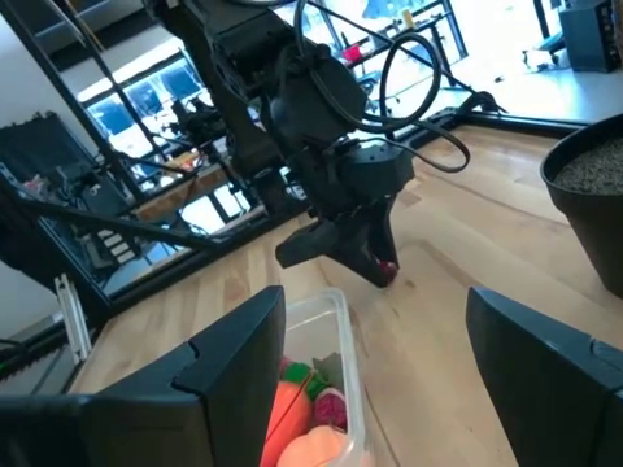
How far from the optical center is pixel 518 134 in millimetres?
594

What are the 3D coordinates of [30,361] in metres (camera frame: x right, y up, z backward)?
(-0.489, -0.224, -0.778)

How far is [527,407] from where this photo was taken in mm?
77

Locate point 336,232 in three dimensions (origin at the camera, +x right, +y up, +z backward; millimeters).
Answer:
(22, 1, -362)

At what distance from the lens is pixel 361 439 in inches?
8.41

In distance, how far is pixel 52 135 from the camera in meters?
3.14

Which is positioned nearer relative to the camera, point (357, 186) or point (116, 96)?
point (357, 186)

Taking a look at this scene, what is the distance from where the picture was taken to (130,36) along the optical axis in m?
3.29

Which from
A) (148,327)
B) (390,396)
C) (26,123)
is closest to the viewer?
(390,396)

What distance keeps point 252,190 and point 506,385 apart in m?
0.69

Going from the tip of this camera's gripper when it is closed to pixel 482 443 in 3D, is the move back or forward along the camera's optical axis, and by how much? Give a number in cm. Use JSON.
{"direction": "forward", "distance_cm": 13.0}

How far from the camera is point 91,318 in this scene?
742mm

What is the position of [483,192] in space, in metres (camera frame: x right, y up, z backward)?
(0.208, 0.049, -0.495)

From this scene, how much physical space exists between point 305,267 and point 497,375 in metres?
0.47

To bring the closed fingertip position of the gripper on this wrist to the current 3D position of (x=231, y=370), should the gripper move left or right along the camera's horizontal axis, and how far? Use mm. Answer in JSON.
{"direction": "left", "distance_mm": 32}

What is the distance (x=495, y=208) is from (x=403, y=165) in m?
0.16

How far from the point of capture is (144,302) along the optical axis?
744 mm

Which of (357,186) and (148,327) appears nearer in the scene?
(357,186)

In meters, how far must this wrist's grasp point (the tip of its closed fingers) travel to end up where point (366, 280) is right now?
0.35

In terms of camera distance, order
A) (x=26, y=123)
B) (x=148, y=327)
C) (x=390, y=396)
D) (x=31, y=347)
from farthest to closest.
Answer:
(x=26, y=123), (x=31, y=347), (x=148, y=327), (x=390, y=396)

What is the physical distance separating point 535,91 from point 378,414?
354.2 centimetres

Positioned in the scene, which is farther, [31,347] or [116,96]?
[116,96]

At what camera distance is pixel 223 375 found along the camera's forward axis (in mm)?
64

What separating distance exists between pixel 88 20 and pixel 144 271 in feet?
10.48

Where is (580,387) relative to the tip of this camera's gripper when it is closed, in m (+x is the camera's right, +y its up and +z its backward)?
(0.022, -0.005, 0.046)

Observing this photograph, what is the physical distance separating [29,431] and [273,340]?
0.06 metres

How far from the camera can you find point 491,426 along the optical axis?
243 mm
